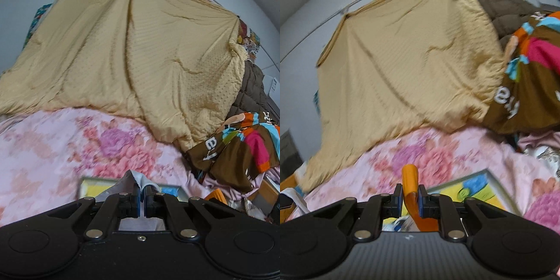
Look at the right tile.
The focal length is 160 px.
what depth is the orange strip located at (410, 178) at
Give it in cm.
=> around 13.6 centimetres
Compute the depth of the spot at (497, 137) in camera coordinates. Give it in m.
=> around 0.508 metres
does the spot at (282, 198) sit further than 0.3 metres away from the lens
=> no
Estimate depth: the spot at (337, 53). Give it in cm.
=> around 94.9 centimetres
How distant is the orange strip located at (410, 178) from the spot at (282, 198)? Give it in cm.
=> around 18.1 centimetres
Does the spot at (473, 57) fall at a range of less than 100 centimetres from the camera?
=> yes
